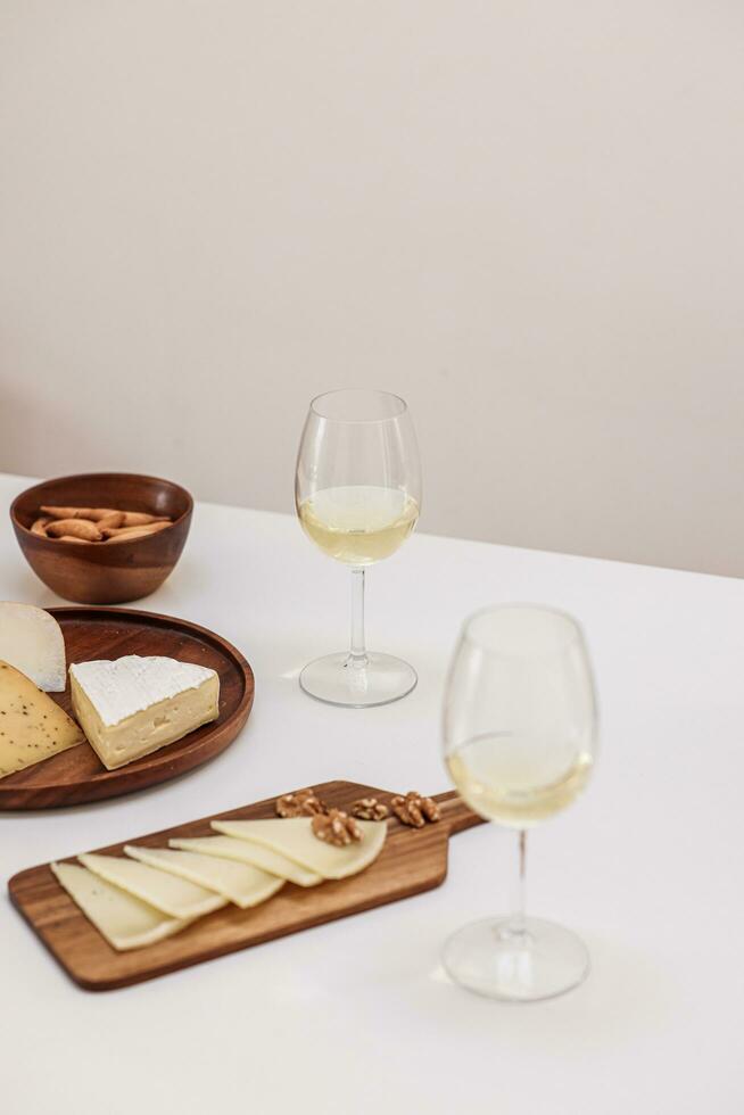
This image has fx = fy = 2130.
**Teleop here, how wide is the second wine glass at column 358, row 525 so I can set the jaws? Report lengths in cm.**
7.5 centimeters.

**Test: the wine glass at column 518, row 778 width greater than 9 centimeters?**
No.

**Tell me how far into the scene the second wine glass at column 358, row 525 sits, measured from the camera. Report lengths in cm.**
140.1 centimeters.

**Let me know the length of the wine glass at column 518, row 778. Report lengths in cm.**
19.7 centimeters.

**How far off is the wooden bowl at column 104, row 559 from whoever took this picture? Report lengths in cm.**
155.4 centimeters.

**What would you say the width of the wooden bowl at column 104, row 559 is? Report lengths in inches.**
4.9 inches.

